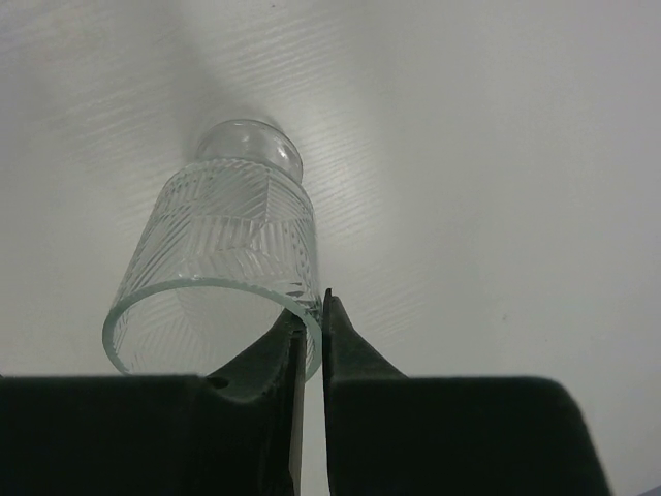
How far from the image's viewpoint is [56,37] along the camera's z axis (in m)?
0.17

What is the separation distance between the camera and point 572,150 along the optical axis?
257mm

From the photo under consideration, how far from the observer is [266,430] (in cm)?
6.1

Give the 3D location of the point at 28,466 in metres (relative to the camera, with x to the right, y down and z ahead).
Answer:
(-0.023, 0.016, 0.030)

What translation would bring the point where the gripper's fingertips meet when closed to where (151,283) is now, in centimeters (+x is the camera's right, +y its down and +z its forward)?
(-4.2, -1.1, -4.2)

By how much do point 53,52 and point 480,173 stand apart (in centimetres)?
22.8

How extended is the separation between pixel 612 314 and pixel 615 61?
21.2 centimetres

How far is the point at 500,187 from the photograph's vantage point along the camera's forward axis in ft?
0.84

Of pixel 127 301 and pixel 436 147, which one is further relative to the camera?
pixel 436 147

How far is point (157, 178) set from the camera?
20.7 cm

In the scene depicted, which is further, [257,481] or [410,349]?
[410,349]

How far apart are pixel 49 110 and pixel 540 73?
0.833 ft

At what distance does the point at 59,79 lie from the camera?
17.8 cm

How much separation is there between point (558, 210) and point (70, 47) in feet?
0.96

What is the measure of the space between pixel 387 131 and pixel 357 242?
0.07m

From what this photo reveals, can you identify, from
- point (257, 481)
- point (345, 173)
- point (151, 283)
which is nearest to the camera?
point (257, 481)

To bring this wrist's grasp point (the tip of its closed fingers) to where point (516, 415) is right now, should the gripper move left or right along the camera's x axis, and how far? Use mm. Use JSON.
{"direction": "right", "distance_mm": 21}

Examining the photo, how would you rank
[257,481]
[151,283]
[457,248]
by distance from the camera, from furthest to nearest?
[457,248], [151,283], [257,481]

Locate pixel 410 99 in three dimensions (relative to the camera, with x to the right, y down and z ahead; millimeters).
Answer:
(42, -81, 218)

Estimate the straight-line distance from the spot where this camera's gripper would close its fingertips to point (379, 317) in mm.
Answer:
143

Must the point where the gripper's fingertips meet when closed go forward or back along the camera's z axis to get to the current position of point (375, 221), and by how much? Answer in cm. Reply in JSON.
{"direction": "forward", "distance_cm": 9.9}

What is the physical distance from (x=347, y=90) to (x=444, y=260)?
0.13 meters

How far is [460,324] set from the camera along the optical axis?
12.06 inches

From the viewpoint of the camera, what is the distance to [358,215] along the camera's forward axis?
0.24m

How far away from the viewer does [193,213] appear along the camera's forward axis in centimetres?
12.2

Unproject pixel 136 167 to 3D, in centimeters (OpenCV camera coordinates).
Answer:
(-9.9, -4.1, 20.2)

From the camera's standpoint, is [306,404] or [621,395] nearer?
[306,404]
